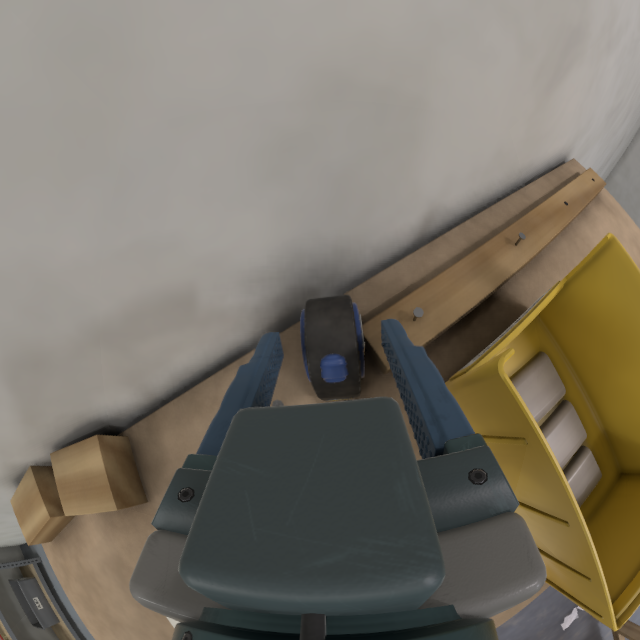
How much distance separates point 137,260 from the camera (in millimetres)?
111

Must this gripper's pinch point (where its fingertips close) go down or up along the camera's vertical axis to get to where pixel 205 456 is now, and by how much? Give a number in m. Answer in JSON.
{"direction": "down", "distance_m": 0.031}

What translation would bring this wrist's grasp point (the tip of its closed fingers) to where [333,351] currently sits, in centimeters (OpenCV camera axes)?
(0.1, 0.7, -0.4)

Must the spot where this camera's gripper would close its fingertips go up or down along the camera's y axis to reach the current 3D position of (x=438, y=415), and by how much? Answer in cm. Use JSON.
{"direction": "down", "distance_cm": 2.0}

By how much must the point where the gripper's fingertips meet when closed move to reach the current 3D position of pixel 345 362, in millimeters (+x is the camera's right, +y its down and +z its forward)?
(8, 14, -7)

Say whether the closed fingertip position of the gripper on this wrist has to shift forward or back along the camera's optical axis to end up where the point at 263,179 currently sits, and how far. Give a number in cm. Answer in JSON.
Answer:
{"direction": "back", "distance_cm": 5.1}

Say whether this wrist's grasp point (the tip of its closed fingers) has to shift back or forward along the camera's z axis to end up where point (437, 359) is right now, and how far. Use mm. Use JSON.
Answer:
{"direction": "forward", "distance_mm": 50}

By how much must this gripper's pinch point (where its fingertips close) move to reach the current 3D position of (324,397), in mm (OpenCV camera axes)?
(-4, 43, 22)

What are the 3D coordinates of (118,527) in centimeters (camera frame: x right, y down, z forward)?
(-21.4, 22.1, 18.4)

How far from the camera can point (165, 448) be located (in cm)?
21.4

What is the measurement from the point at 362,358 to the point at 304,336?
0.126ft

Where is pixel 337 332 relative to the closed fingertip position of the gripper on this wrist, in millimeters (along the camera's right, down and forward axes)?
(4, -4, -2)

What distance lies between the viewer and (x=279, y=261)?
178 mm

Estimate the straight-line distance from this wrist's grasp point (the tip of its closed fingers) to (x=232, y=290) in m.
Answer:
0.070

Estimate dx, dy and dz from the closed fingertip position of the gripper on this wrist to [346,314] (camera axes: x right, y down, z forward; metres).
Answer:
(0.010, -0.015, 0.003)

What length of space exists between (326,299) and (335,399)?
7.5 centimetres

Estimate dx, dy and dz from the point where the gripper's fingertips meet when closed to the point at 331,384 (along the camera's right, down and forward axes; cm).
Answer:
(0.0, 2.9, 0.3)

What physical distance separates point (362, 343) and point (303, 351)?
3.7cm

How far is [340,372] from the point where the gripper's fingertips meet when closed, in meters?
0.021

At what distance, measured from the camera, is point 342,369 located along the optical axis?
161 mm
